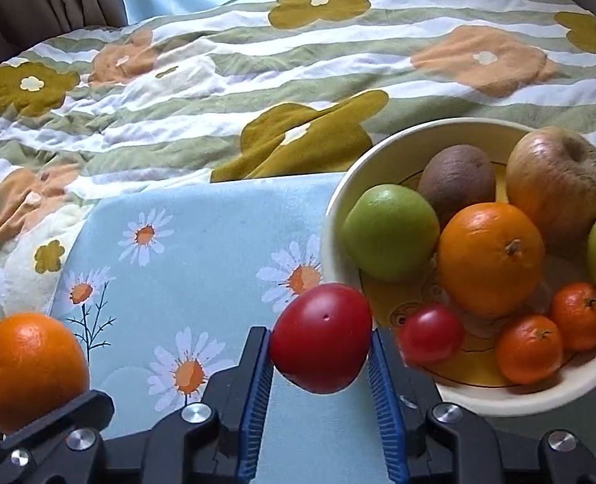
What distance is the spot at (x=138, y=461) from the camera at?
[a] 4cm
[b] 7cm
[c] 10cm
b
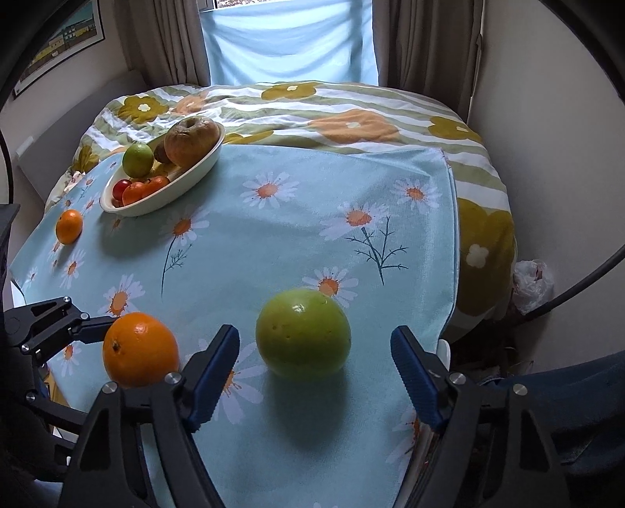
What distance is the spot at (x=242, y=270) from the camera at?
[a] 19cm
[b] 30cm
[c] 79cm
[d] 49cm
a
